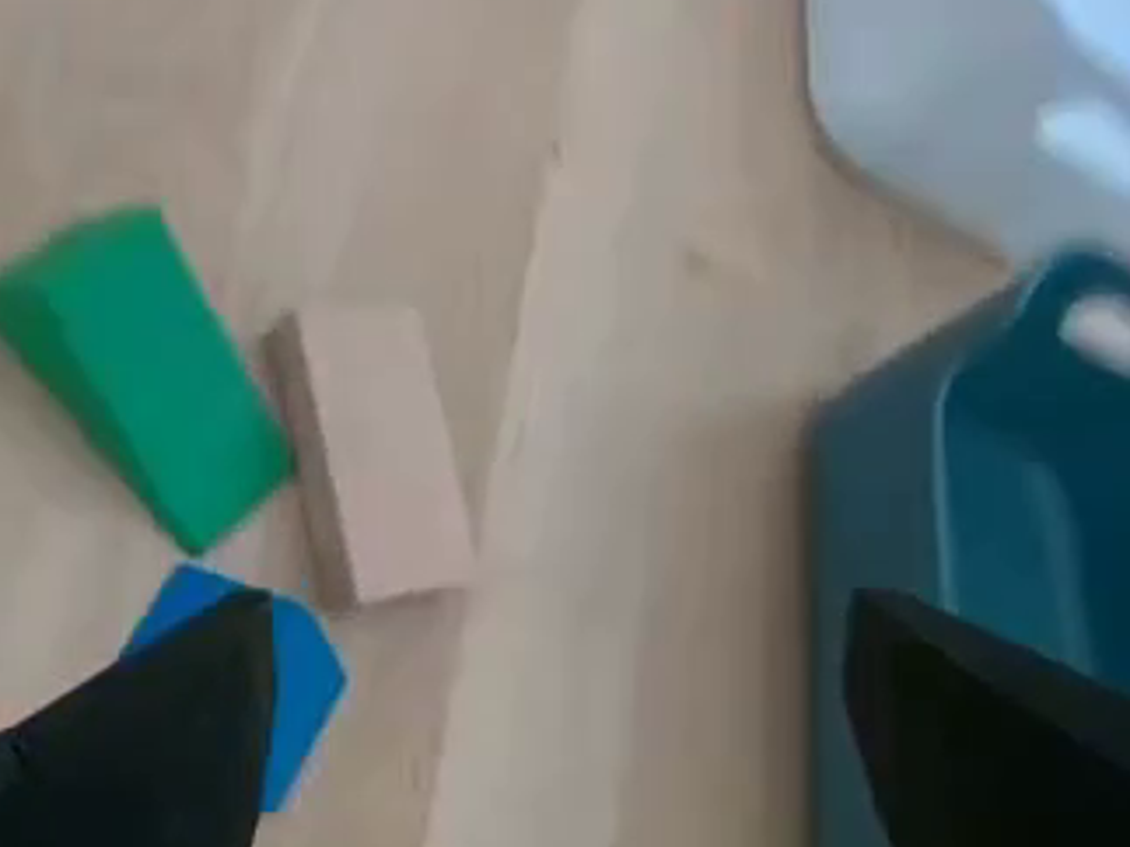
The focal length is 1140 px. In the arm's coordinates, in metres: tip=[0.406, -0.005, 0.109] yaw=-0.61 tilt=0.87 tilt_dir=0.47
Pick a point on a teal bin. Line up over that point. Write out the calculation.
Teal bin: pixel (1068, 610)
Spot straight below the gripper: (194, 749)
Gap right in the picture: about 0.272 m
Gap up in the picture: about 0.056 m
Picture right, in the arm's axes = (cos(yaw), sin(yaw)) = (cos(-0.61), sin(-0.61)) = (0.820, -0.573)
Picture up, in the arm's axes = (-sin(yaw), cos(yaw)) = (0.573, 0.820)
Move = gap right * picture right + gap up * picture up = 0.272 * (0.820, -0.573) + 0.056 * (0.573, 0.820) = (0.255, -0.110) m
Goal = tip + move = (0.406, -0.005) + (0.255, -0.110) = (0.661, -0.115) m
Length of the move = sqrt(0.255^2 + (-0.110)^2) = 0.278 m
Lined up already (within 0.02 m)? 0.278 >= 0.02, so no
